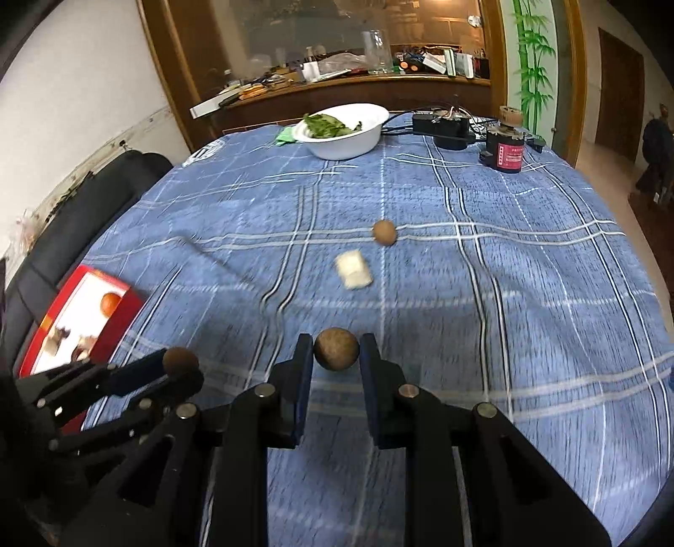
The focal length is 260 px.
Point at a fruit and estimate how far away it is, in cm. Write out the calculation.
Pixel: (384, 232)
Edge pixels: (384, 219), (384, 246)
Apparent size = 246 - 219 = 27 px
True size ~ 2.2 cm
Distance from the camera = focal length * true size / apparent size = 260 * 2.2 / 27 = 21.2 cm
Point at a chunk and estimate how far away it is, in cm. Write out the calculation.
Pixel: (355, 269)
Edge pixels: (345, 251), (360, 288)
Apparent size = sqrt((360 - 345)**2 + (288 - 251)**2) = 40 px
True size ~ 2.8 cm
Distance from the camera = focal length * true size / apparent size = 260 * 2.8 / 40 = 18.2 cm
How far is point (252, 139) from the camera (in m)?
0.513
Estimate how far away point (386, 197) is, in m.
0.256
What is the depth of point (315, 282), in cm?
20.3
